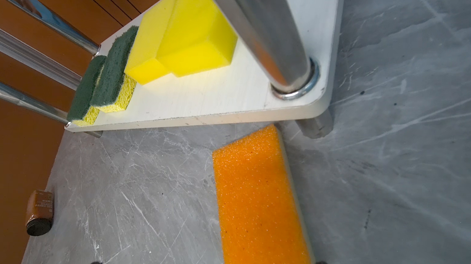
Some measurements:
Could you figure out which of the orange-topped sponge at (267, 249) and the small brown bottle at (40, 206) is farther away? the small brown bottle
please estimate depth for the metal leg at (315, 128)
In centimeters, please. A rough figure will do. 16 centimeters
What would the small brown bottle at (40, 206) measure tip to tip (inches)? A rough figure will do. 4 inches
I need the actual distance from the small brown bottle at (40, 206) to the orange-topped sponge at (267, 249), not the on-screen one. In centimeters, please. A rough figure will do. 57 centimeters
